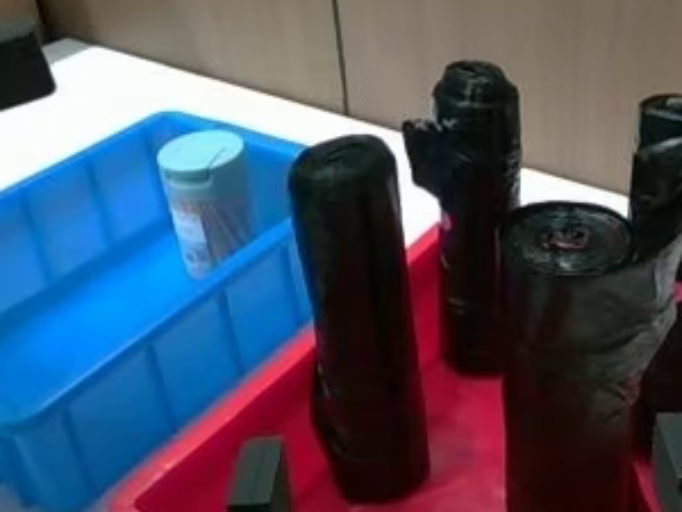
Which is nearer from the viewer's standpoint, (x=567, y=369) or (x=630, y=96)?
(x=567, y=369)

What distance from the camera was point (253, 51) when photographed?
2.577ft

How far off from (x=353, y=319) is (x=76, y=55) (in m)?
0.667

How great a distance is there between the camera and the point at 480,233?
41.9cm

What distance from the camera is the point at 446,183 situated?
0.409 m

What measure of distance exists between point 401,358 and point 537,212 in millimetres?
104

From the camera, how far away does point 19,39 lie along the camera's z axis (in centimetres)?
20.7

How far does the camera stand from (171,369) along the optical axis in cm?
44.4

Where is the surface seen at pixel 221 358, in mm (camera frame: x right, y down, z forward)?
(-59, 51, 470)

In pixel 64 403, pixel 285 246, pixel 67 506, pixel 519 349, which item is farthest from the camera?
pixel 285 246

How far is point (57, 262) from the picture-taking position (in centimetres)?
57.3

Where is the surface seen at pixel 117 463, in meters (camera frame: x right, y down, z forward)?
(-0.100, 0.093, 0.433)

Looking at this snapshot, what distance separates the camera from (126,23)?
34.93 inches

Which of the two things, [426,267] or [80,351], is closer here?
[426,267]

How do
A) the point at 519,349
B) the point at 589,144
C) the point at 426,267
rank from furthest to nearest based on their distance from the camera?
the point at 589,144 > the point at 426,267 > the point at 519,349

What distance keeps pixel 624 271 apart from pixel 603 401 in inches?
2.16

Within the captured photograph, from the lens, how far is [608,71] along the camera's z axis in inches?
22.23

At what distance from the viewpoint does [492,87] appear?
38.8cm

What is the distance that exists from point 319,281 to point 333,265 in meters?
0.011

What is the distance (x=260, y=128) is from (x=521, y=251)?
0.492m

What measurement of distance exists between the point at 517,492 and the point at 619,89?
0.325 metres

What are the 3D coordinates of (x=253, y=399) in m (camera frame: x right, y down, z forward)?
(-0.034, 0.057, 0.375)
